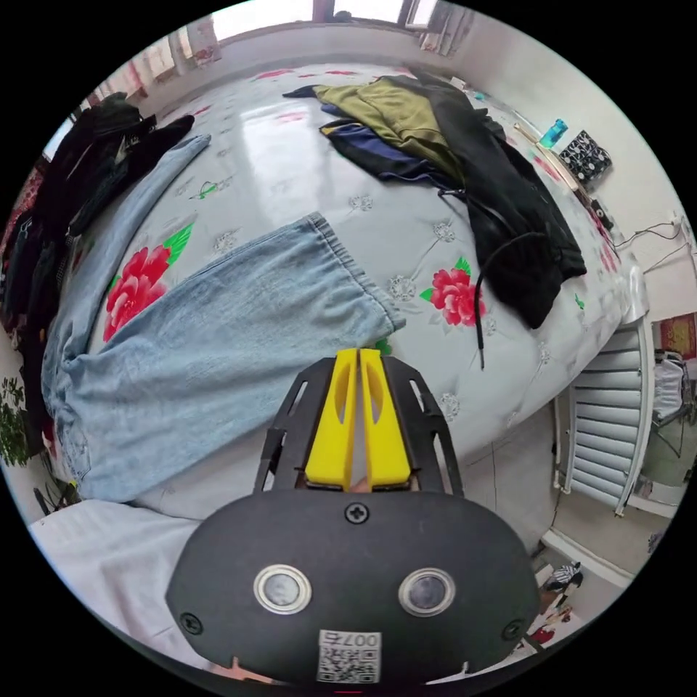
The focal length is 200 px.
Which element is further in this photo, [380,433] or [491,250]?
[491,250]

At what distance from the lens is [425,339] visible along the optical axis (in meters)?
0.222

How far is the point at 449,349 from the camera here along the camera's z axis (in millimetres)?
222

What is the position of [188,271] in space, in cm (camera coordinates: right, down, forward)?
(-22.2, -11.4, 21.2)

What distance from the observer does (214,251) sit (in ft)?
0.711

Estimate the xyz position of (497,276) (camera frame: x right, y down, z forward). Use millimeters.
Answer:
(194, -102, 215)

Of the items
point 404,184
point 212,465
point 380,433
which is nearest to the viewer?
point 380,433

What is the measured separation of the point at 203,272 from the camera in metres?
0.201

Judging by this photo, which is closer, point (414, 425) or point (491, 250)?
point (414, 425)

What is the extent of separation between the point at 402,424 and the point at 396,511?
0.114ft

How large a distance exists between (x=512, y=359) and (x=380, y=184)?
31.8cm

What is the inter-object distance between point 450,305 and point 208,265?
30.9cm

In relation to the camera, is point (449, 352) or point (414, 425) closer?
point (414, 425)

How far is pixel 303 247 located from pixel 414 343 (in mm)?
167

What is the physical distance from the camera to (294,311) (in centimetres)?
20.6

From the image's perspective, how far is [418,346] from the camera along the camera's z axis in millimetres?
221

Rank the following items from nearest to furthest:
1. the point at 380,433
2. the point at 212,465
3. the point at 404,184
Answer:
1. the point at 380,433
2. the point at 212,465
3. the point at 404,184

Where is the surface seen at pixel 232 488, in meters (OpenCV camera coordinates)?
(-0.139, 0.157, 0.186)

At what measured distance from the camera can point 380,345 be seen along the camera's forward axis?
219 mm

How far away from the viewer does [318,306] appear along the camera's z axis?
0.207 meters

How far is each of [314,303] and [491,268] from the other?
0.228m

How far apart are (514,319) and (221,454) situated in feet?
1.373

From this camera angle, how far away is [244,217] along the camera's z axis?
0.224m
